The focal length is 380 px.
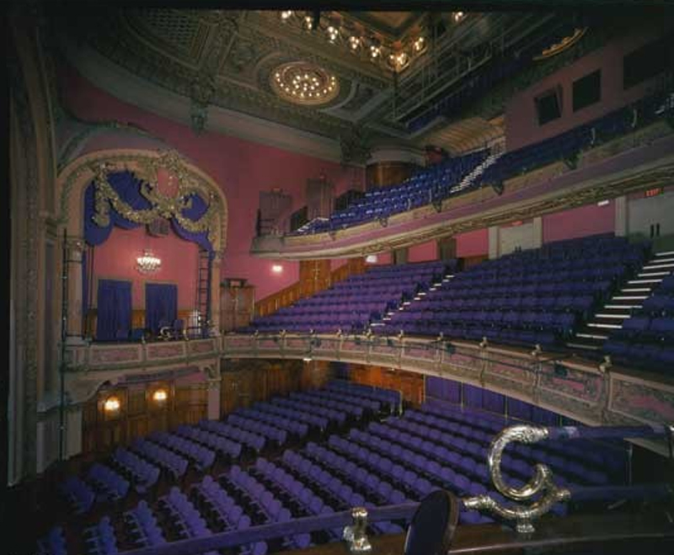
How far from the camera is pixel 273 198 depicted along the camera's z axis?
11.3m

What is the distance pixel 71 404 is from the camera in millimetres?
6320

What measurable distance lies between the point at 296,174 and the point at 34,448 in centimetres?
902

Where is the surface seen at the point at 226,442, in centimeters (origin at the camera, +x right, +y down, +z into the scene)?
(-209, 312, 723)

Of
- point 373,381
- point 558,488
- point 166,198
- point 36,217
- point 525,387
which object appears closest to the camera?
point 558,488

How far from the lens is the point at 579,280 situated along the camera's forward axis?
19.5 ft

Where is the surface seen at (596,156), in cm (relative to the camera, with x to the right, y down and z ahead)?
(386, -181, 570)

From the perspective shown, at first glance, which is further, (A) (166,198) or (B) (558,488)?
(A) (166,198)

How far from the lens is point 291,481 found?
5.48 meters

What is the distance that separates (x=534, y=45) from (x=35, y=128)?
30.4 ft

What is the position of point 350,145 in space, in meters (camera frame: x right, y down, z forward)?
(0.42, -4.24, 12.27)

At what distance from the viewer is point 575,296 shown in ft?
18.2

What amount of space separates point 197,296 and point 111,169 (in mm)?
3580

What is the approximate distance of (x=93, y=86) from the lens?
7.68m

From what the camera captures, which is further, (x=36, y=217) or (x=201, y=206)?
(x=201, y=206)

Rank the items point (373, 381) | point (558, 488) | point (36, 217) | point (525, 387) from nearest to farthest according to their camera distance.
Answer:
point (558, 488) < point (525, 387) < point (36, 217) < point (373, 381)

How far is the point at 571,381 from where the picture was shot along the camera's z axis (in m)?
3.70

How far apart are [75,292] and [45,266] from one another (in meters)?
1.01

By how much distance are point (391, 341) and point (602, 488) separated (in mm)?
5668

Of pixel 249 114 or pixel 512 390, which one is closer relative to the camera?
pixel 512 390

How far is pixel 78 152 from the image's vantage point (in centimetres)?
676

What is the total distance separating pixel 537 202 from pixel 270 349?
6.39 meters

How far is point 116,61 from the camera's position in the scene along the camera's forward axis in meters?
7.93
